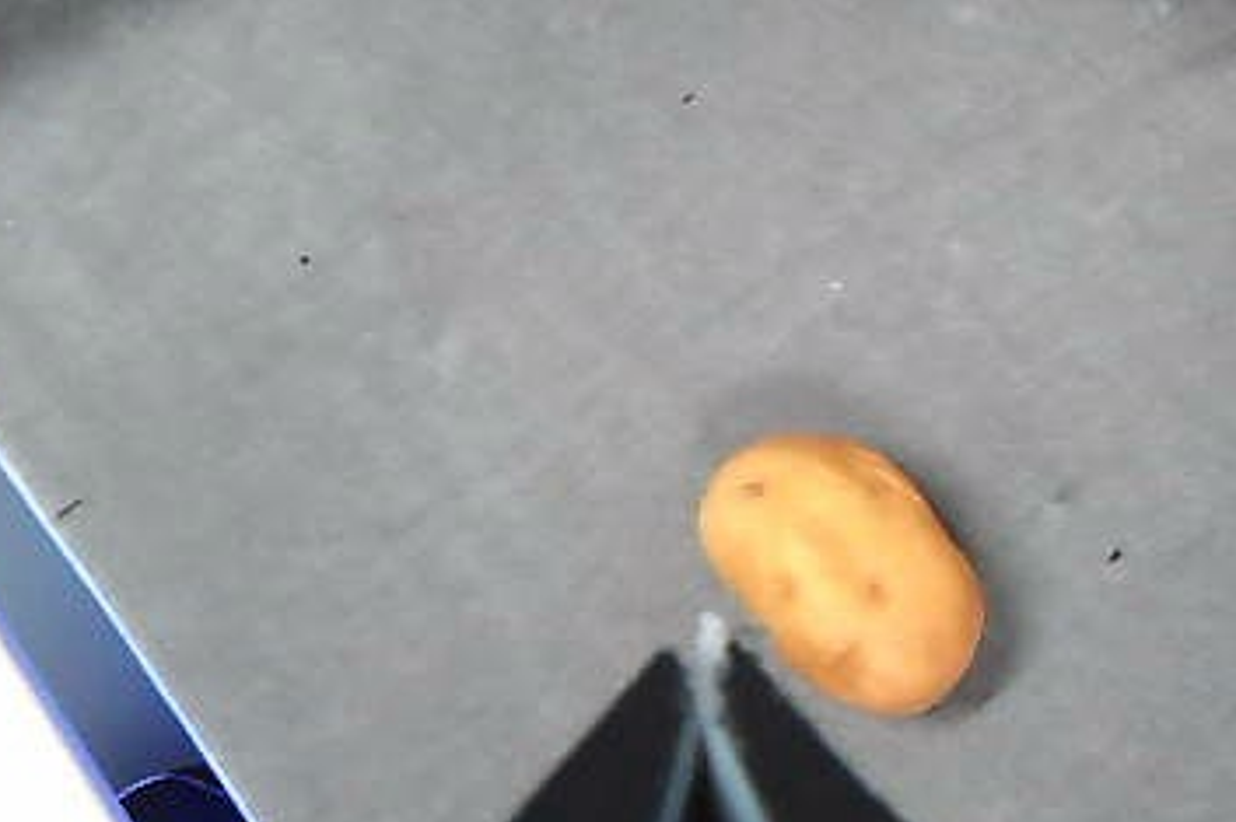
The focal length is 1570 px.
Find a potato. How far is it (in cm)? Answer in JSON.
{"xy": [824, 536], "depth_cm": 44.0}
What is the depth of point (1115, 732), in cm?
47.2
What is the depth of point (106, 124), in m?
0.550
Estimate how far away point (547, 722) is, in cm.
47.3
